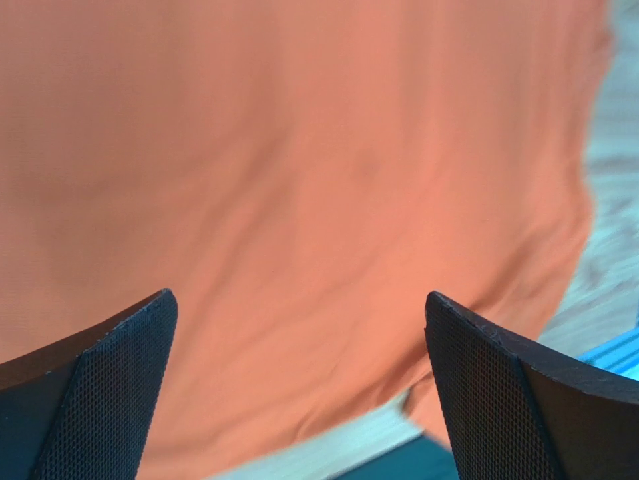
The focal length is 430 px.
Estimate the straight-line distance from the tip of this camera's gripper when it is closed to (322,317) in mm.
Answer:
185

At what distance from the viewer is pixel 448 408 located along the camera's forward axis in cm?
12.3

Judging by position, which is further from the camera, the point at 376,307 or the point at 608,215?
the point at 608,215

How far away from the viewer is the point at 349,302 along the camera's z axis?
1.121 feet

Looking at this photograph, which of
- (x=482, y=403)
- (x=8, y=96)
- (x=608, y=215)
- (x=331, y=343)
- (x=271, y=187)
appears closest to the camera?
(x=482, y=403)

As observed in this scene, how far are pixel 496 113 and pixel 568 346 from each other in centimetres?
34.3

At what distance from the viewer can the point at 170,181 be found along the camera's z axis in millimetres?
247

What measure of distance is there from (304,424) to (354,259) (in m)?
0.136

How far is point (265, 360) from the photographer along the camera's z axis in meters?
0.307

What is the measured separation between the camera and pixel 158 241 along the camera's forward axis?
0.250 meters

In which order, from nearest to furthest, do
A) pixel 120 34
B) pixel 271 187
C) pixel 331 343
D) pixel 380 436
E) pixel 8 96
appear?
pixel 8 96
pixel 120 34
pixel 271 187
pixel 331 343
pixel 380 436

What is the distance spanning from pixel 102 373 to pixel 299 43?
244 mm

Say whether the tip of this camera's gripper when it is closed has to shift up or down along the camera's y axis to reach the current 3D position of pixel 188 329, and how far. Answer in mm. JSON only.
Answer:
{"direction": "down", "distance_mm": 36}

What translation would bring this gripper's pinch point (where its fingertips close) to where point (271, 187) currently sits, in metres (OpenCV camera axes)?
(-0.025, -0.055, 0.136)

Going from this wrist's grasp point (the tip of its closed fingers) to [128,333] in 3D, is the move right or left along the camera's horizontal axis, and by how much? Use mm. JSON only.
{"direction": "left", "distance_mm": 40}

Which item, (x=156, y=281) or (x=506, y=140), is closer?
(x=156, y=281)

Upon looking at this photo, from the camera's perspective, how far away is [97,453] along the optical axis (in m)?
0.089

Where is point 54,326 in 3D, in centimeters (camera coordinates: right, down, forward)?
(-14.4, 4.7, 22.6)

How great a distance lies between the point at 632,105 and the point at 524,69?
23.0 centimetres

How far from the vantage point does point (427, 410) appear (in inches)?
16.77

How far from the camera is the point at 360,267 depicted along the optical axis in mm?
341

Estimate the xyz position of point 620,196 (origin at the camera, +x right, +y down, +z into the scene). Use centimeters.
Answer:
(38.6, -5.6, 56.7)

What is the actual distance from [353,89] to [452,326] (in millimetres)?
227

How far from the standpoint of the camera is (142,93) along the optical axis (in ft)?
0.755

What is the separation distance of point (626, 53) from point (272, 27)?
18.03 inches

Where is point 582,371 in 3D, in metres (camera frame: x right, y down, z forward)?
(0.049, 0.025, 0.082)

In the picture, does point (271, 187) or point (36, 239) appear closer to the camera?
point (36, 239)
